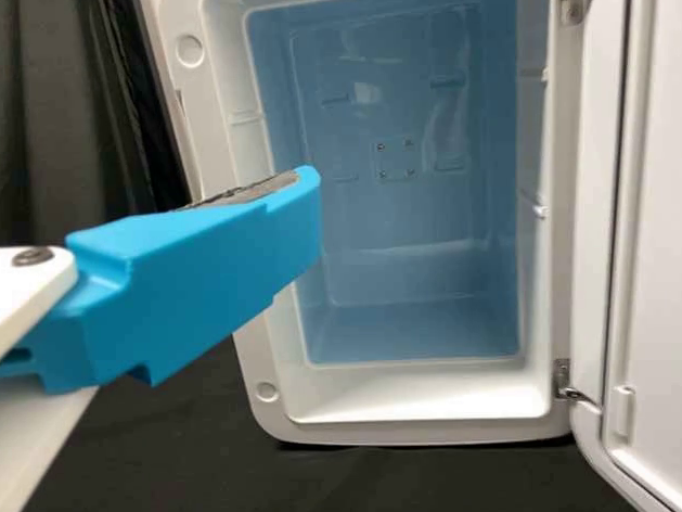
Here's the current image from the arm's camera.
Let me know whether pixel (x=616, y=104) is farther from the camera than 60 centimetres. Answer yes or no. No
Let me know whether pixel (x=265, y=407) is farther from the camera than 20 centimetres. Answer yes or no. Yes
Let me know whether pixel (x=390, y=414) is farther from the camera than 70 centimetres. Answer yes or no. No
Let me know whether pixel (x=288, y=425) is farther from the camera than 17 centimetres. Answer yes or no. Yes
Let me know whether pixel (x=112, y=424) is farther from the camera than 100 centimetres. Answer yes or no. No
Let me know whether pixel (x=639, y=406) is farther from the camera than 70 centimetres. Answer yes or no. No
